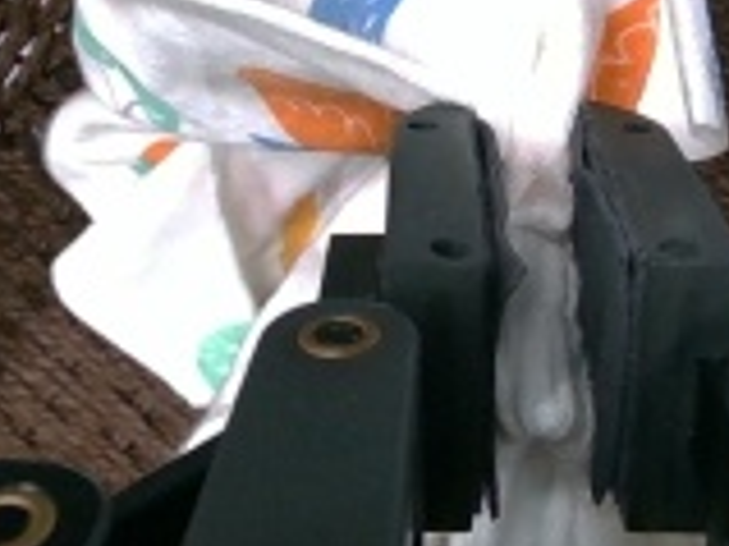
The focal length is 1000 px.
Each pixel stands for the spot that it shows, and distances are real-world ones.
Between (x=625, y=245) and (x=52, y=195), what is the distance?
0.221 m

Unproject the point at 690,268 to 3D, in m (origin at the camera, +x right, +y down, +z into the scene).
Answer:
(0.027, 0.000, 0.081)

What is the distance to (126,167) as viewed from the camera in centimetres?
19.3

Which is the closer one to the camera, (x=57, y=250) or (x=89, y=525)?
(x=89, y=525)

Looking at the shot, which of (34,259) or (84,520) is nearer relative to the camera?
(84,520)

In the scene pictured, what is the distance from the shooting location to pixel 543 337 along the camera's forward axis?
11.0 centimetres

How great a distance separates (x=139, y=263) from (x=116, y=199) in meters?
0.013

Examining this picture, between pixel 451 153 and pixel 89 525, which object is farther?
pixel 451 153

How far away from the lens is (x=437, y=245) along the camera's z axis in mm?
86

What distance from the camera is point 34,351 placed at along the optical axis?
28.0cm

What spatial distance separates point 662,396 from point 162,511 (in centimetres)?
4.2

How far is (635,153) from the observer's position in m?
0.101

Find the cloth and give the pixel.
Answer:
(396, 52)

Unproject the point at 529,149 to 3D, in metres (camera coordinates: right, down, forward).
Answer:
(0.021, -0.015, 0.122)

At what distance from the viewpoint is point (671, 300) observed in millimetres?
82

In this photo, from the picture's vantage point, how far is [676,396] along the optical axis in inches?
3.32

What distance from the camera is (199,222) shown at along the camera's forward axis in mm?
189

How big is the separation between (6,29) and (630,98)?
184mm
